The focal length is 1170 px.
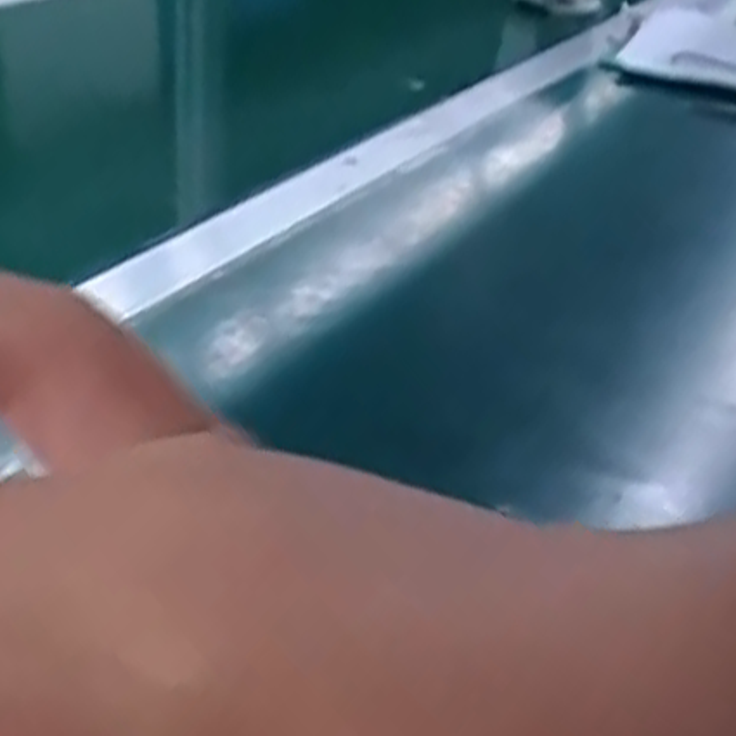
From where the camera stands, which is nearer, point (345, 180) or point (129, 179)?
point (345, 180)

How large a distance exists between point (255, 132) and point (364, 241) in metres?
0.78

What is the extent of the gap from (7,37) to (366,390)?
121.9 cm

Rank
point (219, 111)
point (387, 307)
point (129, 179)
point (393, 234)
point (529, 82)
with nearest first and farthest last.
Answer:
1. point (387, 307)
2. point (393, 234)
3. point (529, 82)
4. point (219, 111)
5. point (129, 179)

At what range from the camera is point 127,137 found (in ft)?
4.95

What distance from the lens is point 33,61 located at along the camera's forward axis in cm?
157.9

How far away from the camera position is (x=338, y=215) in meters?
0.66

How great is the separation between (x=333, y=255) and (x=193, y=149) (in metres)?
0.84

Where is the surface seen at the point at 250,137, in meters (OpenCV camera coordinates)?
(-0.138, -0.271, 1.392)

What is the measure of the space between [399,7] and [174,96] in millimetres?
308

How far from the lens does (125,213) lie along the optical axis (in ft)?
5.15

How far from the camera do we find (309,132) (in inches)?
54.15

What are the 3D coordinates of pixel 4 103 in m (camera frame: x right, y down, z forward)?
(-0.497, -0.363, 1.636)

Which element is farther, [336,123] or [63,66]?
[63,66]

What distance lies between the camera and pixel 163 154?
1.45 m

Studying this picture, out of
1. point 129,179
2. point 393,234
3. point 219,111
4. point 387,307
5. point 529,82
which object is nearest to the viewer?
point 387,307

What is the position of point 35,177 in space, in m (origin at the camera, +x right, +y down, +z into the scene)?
(-0.463, -0.266, 1.663)

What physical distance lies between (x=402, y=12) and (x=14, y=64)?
0.62 metres

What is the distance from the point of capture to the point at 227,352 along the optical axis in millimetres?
527

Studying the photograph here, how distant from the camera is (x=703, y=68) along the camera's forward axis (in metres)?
1.02

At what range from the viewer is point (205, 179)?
1429 millimetres

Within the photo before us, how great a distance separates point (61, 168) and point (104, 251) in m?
0.12

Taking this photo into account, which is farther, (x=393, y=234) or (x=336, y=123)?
(x=336, y=123)
